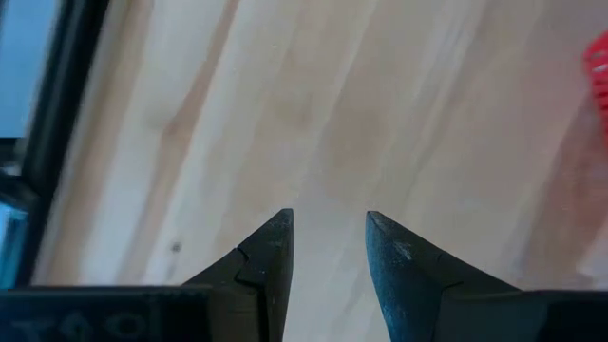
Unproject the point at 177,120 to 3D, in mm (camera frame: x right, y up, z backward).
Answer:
(-96, 40, -227)

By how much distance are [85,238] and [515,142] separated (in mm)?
325

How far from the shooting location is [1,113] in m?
0.25

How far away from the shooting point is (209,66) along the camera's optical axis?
0.716 ft

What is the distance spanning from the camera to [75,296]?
34mm

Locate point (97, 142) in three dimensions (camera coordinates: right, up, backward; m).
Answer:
(-0.165, 0.025, -0.240)

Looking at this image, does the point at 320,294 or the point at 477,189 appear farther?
the point at 320,294

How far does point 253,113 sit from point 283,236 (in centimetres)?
14.9

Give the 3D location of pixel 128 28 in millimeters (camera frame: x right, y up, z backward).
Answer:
(-132, 108, -227)

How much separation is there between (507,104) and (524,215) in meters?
0.07

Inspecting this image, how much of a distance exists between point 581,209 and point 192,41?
277 mm

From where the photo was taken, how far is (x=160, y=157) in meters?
0.23

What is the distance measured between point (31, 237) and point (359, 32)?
0.987 ft

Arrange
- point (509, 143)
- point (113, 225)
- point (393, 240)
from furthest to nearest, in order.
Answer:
point (113, 225) → point (509, 143) → point (393, 240)

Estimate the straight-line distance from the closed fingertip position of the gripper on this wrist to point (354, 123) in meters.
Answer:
0.11

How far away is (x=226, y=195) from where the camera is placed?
8.86 inches

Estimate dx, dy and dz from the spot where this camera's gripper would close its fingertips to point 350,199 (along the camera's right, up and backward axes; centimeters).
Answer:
(1.9, 0.2, -10.0)

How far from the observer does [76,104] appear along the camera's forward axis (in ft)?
0.78

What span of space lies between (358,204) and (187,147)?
0.430 feet

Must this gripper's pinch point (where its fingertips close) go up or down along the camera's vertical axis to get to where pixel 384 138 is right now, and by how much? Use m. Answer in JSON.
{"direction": "up", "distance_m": 0.043}

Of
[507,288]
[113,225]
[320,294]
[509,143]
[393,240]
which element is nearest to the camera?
[507,288]

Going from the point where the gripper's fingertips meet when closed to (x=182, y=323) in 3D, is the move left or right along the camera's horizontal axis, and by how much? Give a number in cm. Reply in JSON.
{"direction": "left", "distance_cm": 2.4}

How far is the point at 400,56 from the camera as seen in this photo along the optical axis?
0.20 m

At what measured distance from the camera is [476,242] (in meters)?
0.20

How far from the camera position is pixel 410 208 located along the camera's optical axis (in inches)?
7.98

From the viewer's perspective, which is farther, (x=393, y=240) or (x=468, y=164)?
(x=468, y=164)

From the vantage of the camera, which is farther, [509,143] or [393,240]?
[509,143]
